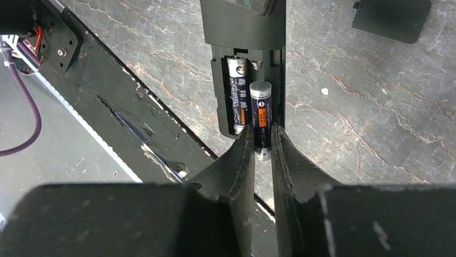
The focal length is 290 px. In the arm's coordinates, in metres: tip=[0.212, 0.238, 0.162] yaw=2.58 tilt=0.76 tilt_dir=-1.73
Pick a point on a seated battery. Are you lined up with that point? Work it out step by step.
Seated battery: pixel (237, 97)
Where the gripper would land if lowered straight down: (263, 130)
Error right in the picture ≈ -0.011 m
Error up in the picture ≈ 0.018 m
Picture right, in the arm's axes = (cos(yaw), sin(yaw)) = (cos(2.58), sin(2.58)) = (-0.846, 0.533)
Picture up, in the arm's axes = (-sin(yaw), cos(yaw)) = (-0.533, -0.846)
Move = error right × picture right + error up × picture up = -0.011 × (-0.846, 0.533) + 0.018 × (-0.533, -0.846) = (0.000, -0.021) m
Target = tip + move = (0.212, 0.238) + (0.000, -0.021) = (0.212, 0.217) m
Distance to move = √(0.000² + (-0.021)²) = 0.021 m
Lined up (within 0.02 m)? 0.021 ≥ 0.02, so no
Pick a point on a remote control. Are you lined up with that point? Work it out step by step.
Remote control: pixel (242, 30)
Where the gripper would land if lowered straight down: (263, 130)
Error right in the picture ≈ -0.003 m
Error up in the picture ≈ 0.050 m
Picture right, in the arm's axes = (cos(yaw), sin(yaw)) = (cos(2.58), sin(2.58)) = (-0.846, 0.533)
Picture up, in the arm's axes = (-sin(yaw), cos(yaw)) = (-0.533, -0.846)
Move = error right × picture right + error up × picture up = -0.003 × (-0.846, 0.533) + 0.050 × (-0.533, -0.846) = (-0.024, -0.044) m
Target = tip + move = (0.212, 0.238) + (-0.024, -0.044) = (0.188, 0.194) m
Distance to move = √((-0.024)² + (-0.044)²) = 0.050 m
Lined up (within 0.02 m)? 0.050 ≥ 0.02, so no
